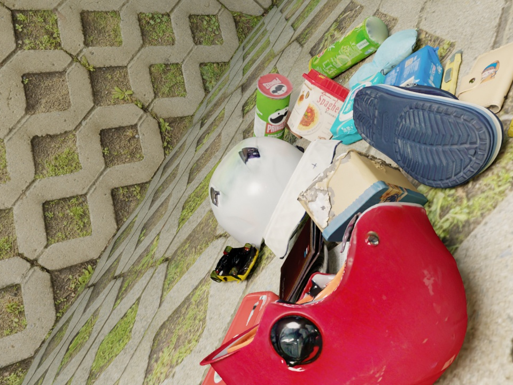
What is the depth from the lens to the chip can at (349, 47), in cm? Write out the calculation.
Edge pixels: (309, 69), (379, 18)
Real size parallel to the image plane ≈ 20.1 cm
Apparent size = √((379 − 309)² + (69 − 18)²) = 87 px
Focal length ≈ 490 px
Distance from the camera = focal length × real size / apparent size = 490 × 20.1 / 87 = 113.2 cm
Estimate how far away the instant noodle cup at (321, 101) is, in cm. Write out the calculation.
Edge pixels: (323, 75), (299, 137)
Real size parallel to the image plane ≈ 13.6 cm
Apparent size = √((323 − 299)² + (137 − 75)²) = 66 px
Distance from the camera = focal length × real size / apparent size = 490 × 13.6 / 66 = 101.0 cm
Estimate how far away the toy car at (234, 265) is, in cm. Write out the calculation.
Edge pixels: (210, 278), (258, 250)
Real size parallel to the image plane ≈ 10.4 cm
Apparent size = √((258 − 210)² + (278 − 250)²) = 56 px
Distance from the camera = focal length × real size / apparent size = 490 × 10.4 / 56 = 91.0 cm
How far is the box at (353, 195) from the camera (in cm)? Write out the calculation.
Edge pixels: (316, 226), (399, 169)
Real size parallel to the image plane ≈ 11.6 cm
Apparent size = √((399 − 316)² + (226 − 169)²) = 101 px
Distance from the camera = focal length × real size / apparent size = 490 × 11.6 / 101 = 56.3 cm
